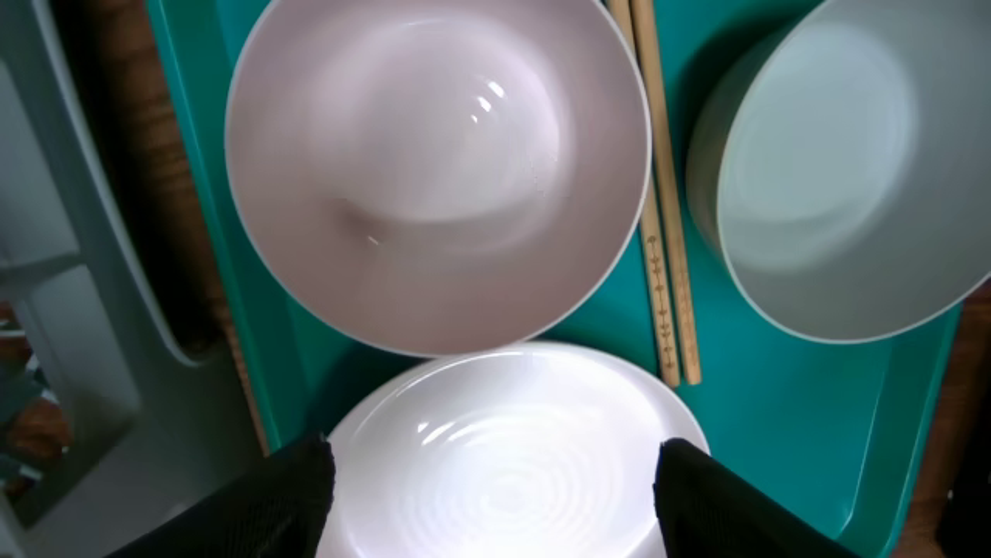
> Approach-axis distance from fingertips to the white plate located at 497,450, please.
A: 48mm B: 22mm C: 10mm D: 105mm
D
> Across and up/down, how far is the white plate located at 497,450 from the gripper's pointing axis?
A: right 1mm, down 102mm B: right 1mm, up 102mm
A
